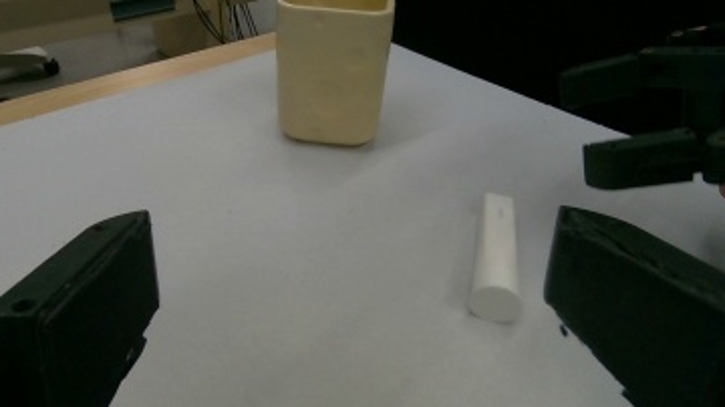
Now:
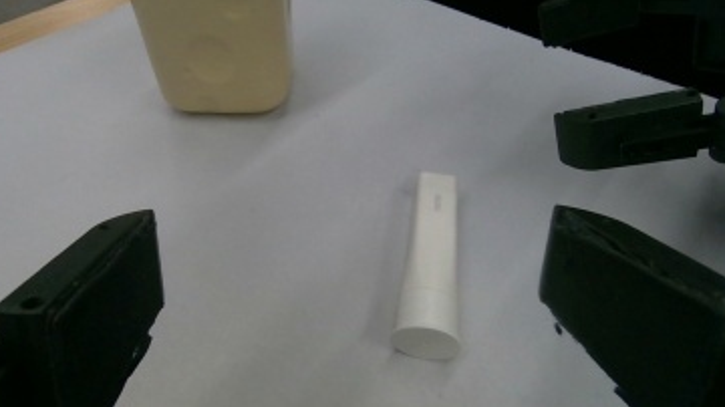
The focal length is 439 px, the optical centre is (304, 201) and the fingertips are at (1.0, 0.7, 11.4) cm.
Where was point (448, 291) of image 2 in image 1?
[512, 267]
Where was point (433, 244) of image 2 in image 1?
[499, 238]
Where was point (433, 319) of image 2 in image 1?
[502, 283]
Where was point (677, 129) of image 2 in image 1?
[678, 157]
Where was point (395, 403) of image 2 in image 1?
[470, 348]
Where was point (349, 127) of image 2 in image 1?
[424, 162]
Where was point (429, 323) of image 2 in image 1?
[500, 285]
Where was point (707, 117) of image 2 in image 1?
[700, 149]
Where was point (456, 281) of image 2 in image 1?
[517, 264]
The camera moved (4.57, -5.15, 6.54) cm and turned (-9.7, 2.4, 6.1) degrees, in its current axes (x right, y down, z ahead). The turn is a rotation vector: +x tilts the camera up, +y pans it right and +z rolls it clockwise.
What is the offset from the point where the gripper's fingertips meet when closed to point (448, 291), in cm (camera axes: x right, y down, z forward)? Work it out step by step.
In image 1: (512, 267)
Lens distortion: small
Without the rotation = (512, 267) rotated by (9.7, -2.4, -6.1) degrees = (490, 171)
Shift in y = 171 - 291 = -120 px
Pixels from centre = 171 - 201 = -30 px
Depth = (focal length * move down - pixels from centre * move ahead) / shift = (439 * (-5.15) - (-30) * 6.54) / (-120) = (-2260.85 - (-196.2)) / (-120) = -2064.65 / (-120) = 17.2 cm
Right of the camera = (x - centre x) * depth / focal length = (448 - 304) * 17.2 / 439 = 5.6 cm
Down from the camera = (y - centre y) * depth / focal length = (291 - 201) * 17.2 / 439 = 3.5 cm
From the fingertips = (right, down, depth) - fingertips = (5.6, 3.5, 17.2) - (1.0, 0.7, 11.4) = (4.6, 2.8, 5.8) cm
If I closed now, would that point be between the fingertips? no
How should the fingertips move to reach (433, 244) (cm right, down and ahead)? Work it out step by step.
In image 1: (499, 238)
Lens distortion: small
Without the rotation = (499, 238) rotated by (9.7, -2.4, -6.1) degrees = (477, 144)
Shift in y = 144 - 244 = -100 px
Pixels from centre = 144 - 201 = -57 px
Depth = (focal length * move down - pixels from centre * move ahead) / shift = (439 * (-5.15) - (-57) * 6.54) / (-100) = (-2260.85 - (-372.78)) / (-100) = -1888.07 / (-100) = 18.9 cm
Right of the camera = (x - centre x) * depth / focal length = (433 - 304) * 18.9 / 439 = 5.6 cm
Down from the camera = (y - centre y) * depth / focal length = (244 - 201) * 18.9 / 439 = 1.9 cm
From the fingertips = (right, down, depth) - fingertips = (5.6, 1.9, 18.9) - (1.0, 0.7, 11.4) = (4.6, 1.2, 7.5) cm
If I closed now, would that point be between the fingertips? no
